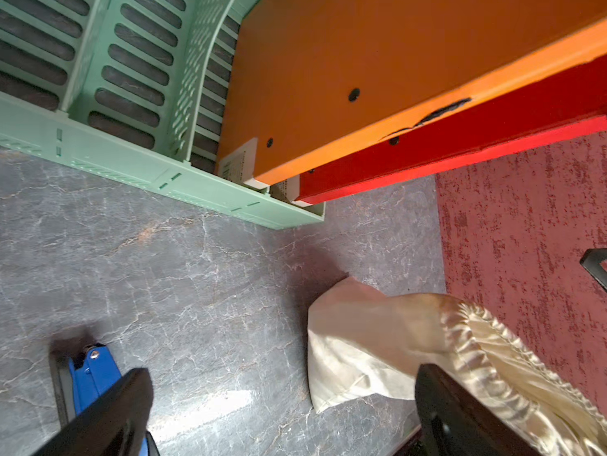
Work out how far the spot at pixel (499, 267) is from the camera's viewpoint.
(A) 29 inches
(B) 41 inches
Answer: (A)
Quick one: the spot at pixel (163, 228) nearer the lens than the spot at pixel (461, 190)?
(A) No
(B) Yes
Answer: (B)
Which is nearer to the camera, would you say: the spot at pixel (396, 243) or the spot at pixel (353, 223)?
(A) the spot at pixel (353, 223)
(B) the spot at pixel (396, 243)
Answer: (A)
